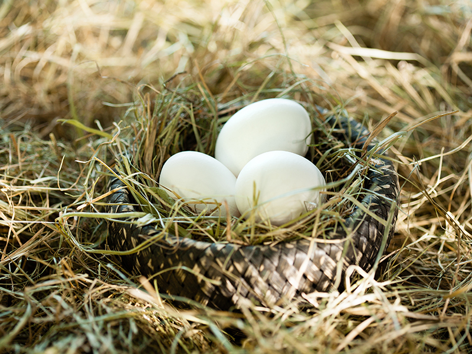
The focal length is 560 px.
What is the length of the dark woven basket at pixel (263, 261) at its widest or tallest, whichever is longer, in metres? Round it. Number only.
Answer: 0.13
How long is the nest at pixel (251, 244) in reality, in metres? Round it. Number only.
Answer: 0.14
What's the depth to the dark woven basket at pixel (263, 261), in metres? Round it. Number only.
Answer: 0.26
